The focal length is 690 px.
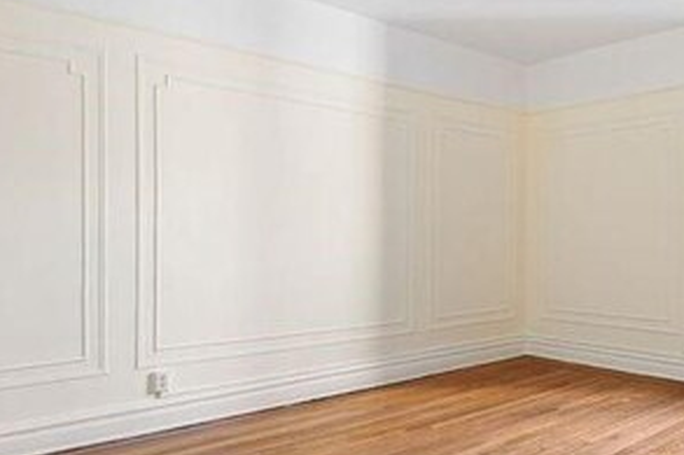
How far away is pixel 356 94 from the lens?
477 centimetres

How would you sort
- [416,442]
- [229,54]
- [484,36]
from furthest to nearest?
[484,36]
[229,54]
[416,442]

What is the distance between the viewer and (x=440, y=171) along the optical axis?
17.2 ft

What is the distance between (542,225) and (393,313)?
1.66 metres

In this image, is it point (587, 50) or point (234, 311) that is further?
point (587, 50)

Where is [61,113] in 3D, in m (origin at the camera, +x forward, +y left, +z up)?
(3.67, 1.32, 0.56)

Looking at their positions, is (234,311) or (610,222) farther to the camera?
(610,222)

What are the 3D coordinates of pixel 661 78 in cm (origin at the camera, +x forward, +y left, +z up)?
(478, -236, 111)

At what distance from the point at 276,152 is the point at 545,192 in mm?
2477

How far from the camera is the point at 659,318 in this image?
4.78m

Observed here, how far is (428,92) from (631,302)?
2225mm

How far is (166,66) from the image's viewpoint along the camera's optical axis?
3.99m

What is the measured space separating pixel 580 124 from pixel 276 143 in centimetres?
253

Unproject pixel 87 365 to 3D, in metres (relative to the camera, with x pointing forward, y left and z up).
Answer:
(3.74, 1.24, -0.69)

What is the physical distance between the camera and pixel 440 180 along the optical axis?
5.24 metres

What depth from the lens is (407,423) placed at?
12.7ft

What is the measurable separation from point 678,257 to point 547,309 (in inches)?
51.3

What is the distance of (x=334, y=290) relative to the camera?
4674mm

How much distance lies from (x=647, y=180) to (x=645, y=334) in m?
1.16

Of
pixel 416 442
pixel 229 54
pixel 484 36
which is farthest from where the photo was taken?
pixel 484 36

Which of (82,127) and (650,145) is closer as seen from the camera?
(82,127)

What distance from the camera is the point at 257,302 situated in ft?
14.2

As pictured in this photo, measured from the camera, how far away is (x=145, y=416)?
3.90 meters
